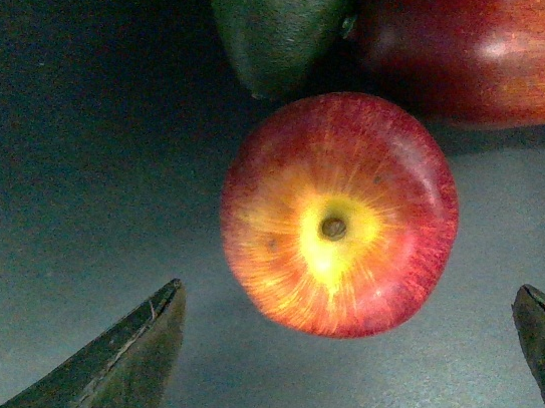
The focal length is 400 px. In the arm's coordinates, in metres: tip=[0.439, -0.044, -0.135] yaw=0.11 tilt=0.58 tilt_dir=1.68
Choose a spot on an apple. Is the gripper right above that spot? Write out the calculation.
Apple: at (338, 216)
Spot straight below the gripper: (344, 289)
Error right in the image ≈ -0.003 m
Error up in the image ≈ 0.020 m
Image right, in the arm's axes = (cos(yaw), sin(yaw)) = (cos(0.11), sin(0.11)) = (0.994, 0.110)
Image up, in the arm's axes = (-sin(yaw), cos(yaw)) = (-0.110, 0.994)
Move = error right × image right + error up × image up = -0.003 × (0.994, 0.110) + 0.020 × (-0.110, 0.994) = (-0.005, 0.020) m
New position = tip + move = (0.439, -0.044) + (-0.005, 0.020) = (0.434, -0.024) m
Length of the move = √((-0.005)² + 0.020²) = 0.021 m
Lined up (within 0.02 m)? 0.021 ≥ 0.02, so no
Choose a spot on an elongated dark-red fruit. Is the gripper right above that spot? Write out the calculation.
Elongated dark-red fruit: at (507, 43)
Spot straight below the gripper: (344, 289)
Error right in the image ≈ 0.046 m
Error up in the image ≈ 0.071 m
Image right, in the arm's axes = (cos(yaw), sin(yaw)) = (cos(0.11), sin(0.11)) = (0.994, 0.110)
Image up, in the arm's axes = (-sin(yaw), cos(yaw)) = (-0.110, 0.994)
Move = error right × image right + error up × image up = 0.046 × (0.994, 0.110) + 0.071 × (-0.110, 0.994) = (0.038, 0.076) m
New position = tip + move = (0.439, -0.044) + (0.038, 0.076) = (0.477, 0.032) m
Length of the move = √(0.038² + 0.076²) = 0.085 m
Lined up (within 0.02 m)? 0.085 ≥ 0.02, so no
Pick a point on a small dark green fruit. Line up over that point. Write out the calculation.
Small dark green fruit: at (281, 22)
Spot straight below the gripper: (344, 289)
Error right in the image ≈ -0.020 m
Error up in the image ≈ 0.082 m
Image right, in the arm's axes = (cos(yaw), sin(yaw)) = (cos(0.11), sin(0.11)) = (0.994, 0.110)
Image up, in the arm's axes = (-sin(yaw), cos(yaw)) = (-0.110, 0.994)
Move = error right × image right + error up × image up = -0.020 × (0.994, 0.110) + 0.082 × (-0.110, 0.994) = (-0.029, 0.079) m
New position = tip + move = (0.439, -0.044) + (-0.029, 0.079) = (0.410, 0.035) m
Length of the move = √((-0.029)² + 0.079²) = 0.084 m
Lined up already (within 0.02 m)? 0.084 ≥ 0.02, so no
